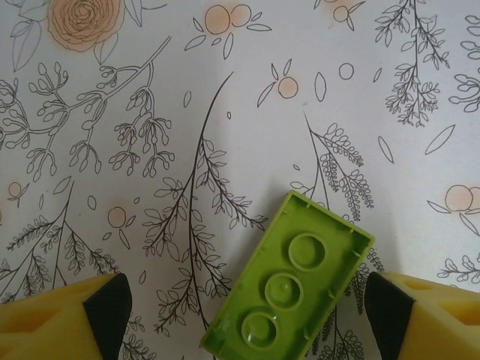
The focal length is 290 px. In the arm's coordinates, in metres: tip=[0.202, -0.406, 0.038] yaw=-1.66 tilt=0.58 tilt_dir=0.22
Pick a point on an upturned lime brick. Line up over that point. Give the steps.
Upturned lime brick: pixel (289, 288)
Where the gripper would land: (253, 279)
Offset right in the picture ≈ 0.012 m
Offset up in the picture ≈ -0.002 m
Picture right, in the arm's axes = (cos(yaw), sin(yaw)) = (cos(-1.66), sin(-1.66)) = (-0.089, -0.996)
Picture up, in the arm's axes = (-sin(yaw), cos(yaw)) = (0.996, -0.089)
Move = offset right × picture right + offset up × picture up = 0.012 × (-0.089, -0.996) + (-0.002) × (0.996, -0.089) = (-0.003, -0.012) m
Target = tip + move = (0.202, -0.406) + (-0.003, -0.012) = (0.199, -0.418) m
Distance to move = √((-0.003)² + (-0.012)²) = 0.012 m
Lined up before moving (within 0.02 m)? 0.012 < 0.02, so yes
